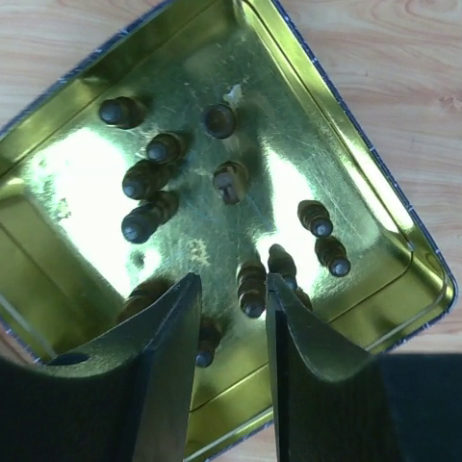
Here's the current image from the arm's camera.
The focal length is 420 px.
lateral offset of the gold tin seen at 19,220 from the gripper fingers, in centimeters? left 11.4 centimeters
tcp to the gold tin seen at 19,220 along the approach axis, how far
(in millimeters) 60 millimeters
